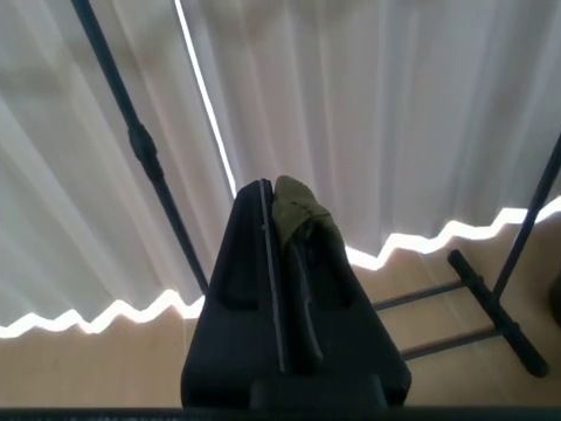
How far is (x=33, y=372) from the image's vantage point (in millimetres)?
1150

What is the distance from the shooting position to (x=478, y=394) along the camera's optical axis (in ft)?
3.344

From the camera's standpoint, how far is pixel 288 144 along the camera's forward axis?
93.9cm

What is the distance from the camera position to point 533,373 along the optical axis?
3.396 feet

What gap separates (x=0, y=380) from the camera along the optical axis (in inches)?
44.80

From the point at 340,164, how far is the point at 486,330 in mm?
630

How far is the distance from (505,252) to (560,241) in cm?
16.9

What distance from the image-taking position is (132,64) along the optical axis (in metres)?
0.722

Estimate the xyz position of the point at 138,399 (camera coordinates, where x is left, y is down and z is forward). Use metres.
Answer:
(0.414, 0.550, 1.069)

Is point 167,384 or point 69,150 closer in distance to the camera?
point 69,150

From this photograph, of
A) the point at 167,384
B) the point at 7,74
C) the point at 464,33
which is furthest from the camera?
the point at 167,384

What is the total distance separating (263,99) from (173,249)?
50.8 cm

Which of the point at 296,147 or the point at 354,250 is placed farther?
the point at 354,250

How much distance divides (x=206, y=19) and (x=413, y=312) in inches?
38.53

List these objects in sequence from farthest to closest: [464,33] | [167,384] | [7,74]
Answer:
[167,384]
[464,33]
[7,74]

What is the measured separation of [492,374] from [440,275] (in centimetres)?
31.3

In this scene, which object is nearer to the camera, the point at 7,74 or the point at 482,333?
the point at 7,74

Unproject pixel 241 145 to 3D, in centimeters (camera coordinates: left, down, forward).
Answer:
(9.6, -15.5, 90.3)

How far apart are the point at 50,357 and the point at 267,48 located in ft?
3.820

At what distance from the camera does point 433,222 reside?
126.2 centimetres

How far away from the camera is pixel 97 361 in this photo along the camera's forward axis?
1155 mm

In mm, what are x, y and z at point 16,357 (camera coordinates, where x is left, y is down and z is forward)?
(885, 494, 1188)

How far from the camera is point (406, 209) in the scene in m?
1.197
